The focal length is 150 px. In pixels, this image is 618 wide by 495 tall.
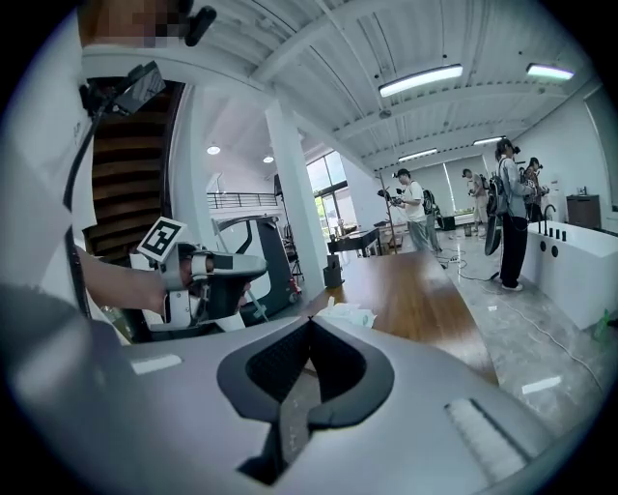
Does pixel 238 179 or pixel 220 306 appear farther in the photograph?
pixel 238 179

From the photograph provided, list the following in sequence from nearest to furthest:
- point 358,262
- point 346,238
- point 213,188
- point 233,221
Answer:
point 358,262
point 233,221
point 346,238
point 213,188

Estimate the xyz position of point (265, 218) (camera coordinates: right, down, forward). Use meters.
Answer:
(-0.482, -0.283, 1.494)

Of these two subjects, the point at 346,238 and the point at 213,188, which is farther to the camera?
the point at 213,188

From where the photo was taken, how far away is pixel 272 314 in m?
1.369

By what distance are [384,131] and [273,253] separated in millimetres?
3434

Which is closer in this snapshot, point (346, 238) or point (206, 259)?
point (206, 259)

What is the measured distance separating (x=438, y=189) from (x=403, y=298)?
18.607ft

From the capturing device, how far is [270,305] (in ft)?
4.523

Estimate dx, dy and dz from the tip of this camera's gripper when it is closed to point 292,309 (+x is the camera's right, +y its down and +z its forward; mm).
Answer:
(-185, 617, 1333)

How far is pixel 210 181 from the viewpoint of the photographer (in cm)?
536.1

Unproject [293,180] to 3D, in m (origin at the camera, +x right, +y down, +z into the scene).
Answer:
(-0.169, -0.633, 1.336)

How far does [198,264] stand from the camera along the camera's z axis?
6.66 inches

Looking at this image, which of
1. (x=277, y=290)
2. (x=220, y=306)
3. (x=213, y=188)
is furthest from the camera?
(x=213, y=188)

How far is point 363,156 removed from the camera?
3724 millimetres

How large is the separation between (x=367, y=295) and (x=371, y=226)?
5569 millimetres

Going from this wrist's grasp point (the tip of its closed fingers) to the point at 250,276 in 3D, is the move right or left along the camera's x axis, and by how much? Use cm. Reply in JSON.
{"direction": "left", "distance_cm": 8.3}

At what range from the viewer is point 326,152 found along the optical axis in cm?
617.3

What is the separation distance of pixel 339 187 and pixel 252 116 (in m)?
4.398

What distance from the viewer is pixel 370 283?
0.677m

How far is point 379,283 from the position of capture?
646 mm

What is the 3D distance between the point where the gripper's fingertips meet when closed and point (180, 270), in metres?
0.179

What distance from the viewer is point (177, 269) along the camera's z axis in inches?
5.52

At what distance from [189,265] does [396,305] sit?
1.892ft

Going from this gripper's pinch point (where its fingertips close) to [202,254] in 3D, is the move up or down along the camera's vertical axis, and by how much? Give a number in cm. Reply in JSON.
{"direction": "up", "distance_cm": 4.0}

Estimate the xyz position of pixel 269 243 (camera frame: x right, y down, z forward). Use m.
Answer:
(-0.427, -0.026, 1.498)

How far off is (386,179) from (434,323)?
5.756 m
